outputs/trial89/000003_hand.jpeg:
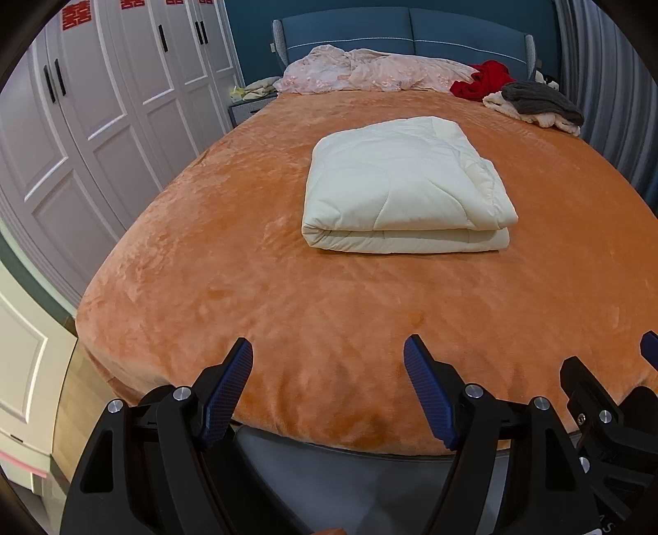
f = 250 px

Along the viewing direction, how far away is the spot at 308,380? Roughly 226 millimeters from the viewpoint.
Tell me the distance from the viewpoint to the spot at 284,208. That's 412 millimeters.
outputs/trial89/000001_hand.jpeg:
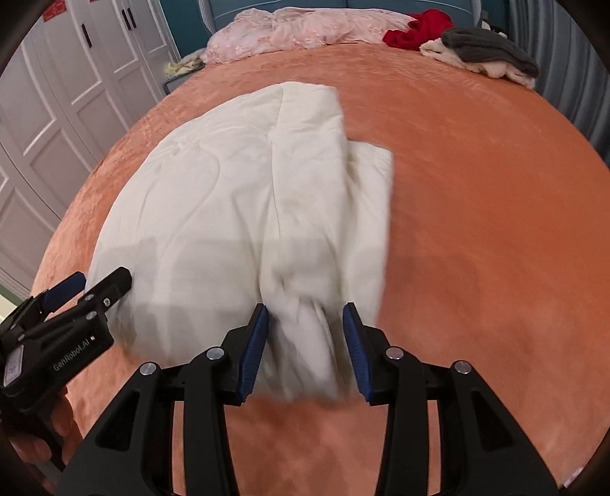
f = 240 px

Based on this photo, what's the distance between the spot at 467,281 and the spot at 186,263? ~211 millimeters
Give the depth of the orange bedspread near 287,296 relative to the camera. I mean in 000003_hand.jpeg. Roughly 289 millimeters from the viewpoint.
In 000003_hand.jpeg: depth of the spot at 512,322 The camera is 223 millimeters from the spot at 512,322.
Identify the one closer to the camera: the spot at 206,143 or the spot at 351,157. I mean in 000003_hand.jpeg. Should be the spot at 351,157.
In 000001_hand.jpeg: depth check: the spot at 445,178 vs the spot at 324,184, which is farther The spot at 445,178 is further away.
